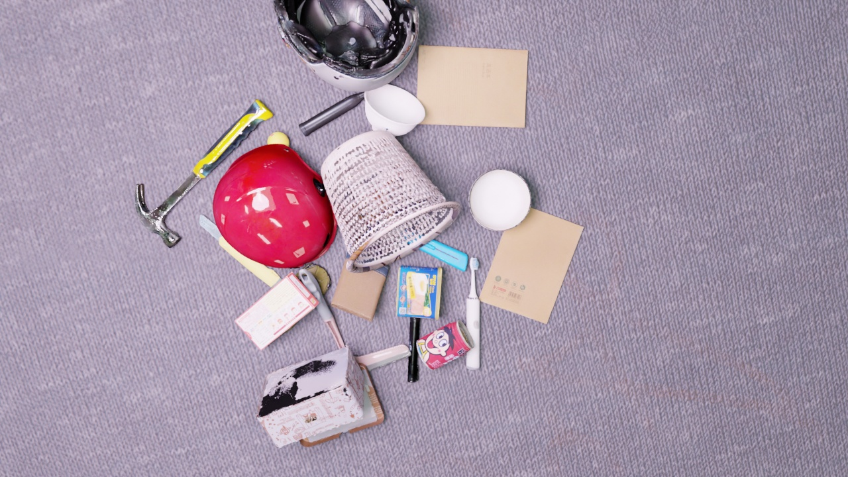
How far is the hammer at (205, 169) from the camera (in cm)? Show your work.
Edges: (257, 99), (155, 234)
Physical size across the view ≈ 31.9 cm
Apparent size = sqrt((257 - 155)^2 + (234 - 99)^2) = 169 px
Focal length ≈ 610 px
Distance from the camera = focal length * physical size / apparent size = 610 * 31.9 / 169 = 115.1 cm
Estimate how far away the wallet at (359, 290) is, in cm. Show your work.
Edges: (386, 266), (367, 320)
Physical size across the view ≈ 10.7 cm
Apparent size = sqrt((386 - 367)^2 + (320 - 266)^2) = 57 px
Distance from the camera = focal length * physical size / apparent size = 610 * 10.7 / 57 = 114.5 cm
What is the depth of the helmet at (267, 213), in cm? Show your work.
Edges: (212, 207), (332, 207)
Physical size across the view ≈ 21.6 cm
Apparent size = 332 - 212 = 120 px
Distance from the camera = focal length * physical size / apparent size = 610 * 21.6 / 120 = 109.8 cm
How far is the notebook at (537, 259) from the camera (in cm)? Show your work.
Edges: (549, 214), (511, 312)
Physical size across the view ≈ 20.7 cm
Apparent size = sqrt((549 - 511)^2 + (312 - 214)^2) = 105 px
Distance from the camera = focal length * physical size / apparent size = 610 * 20.7 / 105 = 120.3 cm
